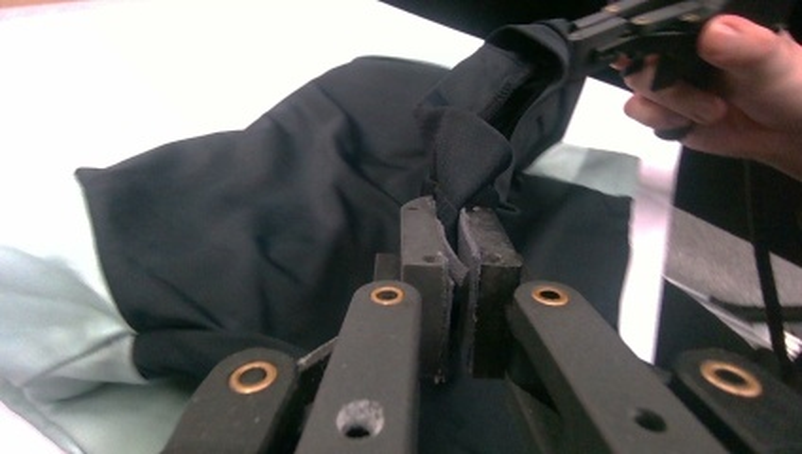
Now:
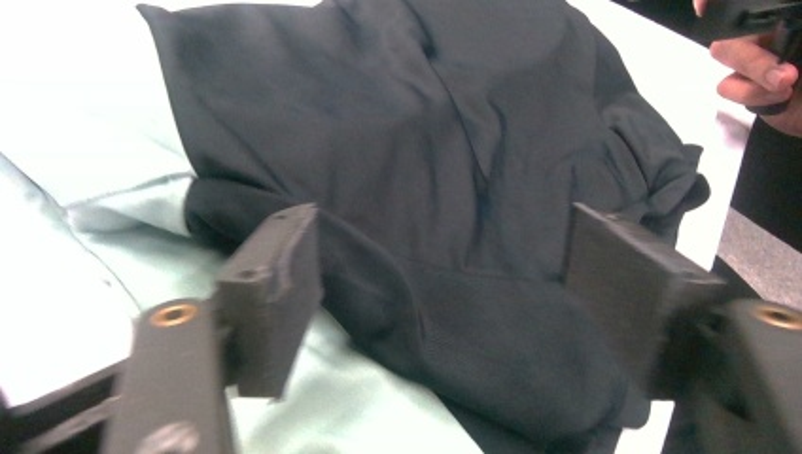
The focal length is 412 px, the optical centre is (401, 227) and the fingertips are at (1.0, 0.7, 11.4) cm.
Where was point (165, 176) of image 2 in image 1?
[107, 339]
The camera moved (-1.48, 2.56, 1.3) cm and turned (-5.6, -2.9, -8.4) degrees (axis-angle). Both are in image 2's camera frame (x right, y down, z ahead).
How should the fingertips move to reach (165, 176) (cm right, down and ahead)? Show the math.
In image 1: (107, 339)
Lens distortion: small
Without the rotation = (107, 339) rotated by (5.6, 2.9, 8.4) degrees = (132, 254)
Disparity in y = 254 - 176 = 78 px
Pixels from centre = 254 - 227 = 27 px
Depth = (focal length * move down - pixels from centre * move ahead) / disparity = (412 * 2.56 - 27 * 1.3) / 78 = (1054.72 - 35.1) / 78 = 1019.62 / 78 = 13.1 cm
Right of the camera = (x - centre x) * depth / focal length = (165 - 401) * 13.1 / 412 = -7.5 cm
Down from the camera = (y - centre y) * depth / focal length = (176 - 227) * 13.1 / 412 = -1.6 cm
Offset = (right, down, depth) - fingertips = (-7.5, -1.6, 13.1) - (1.0, 0.7, 11.4) = (-8.5, -2.3, 1.7) cm
If I closed now, would that point be between the fingertips? no
